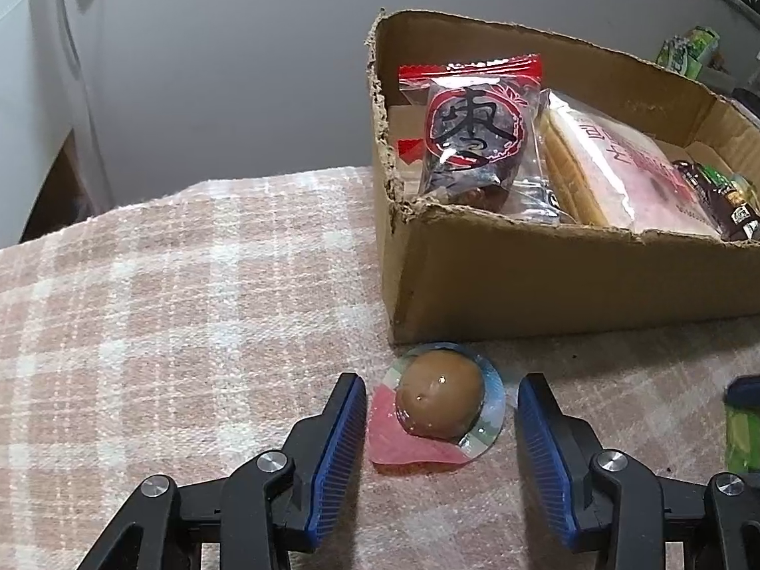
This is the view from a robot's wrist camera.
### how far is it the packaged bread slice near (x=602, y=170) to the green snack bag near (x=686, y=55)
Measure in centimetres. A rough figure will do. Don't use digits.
Seventy-nine centimetres.

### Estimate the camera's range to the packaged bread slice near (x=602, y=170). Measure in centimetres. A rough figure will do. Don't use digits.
Sixteen centimetres.

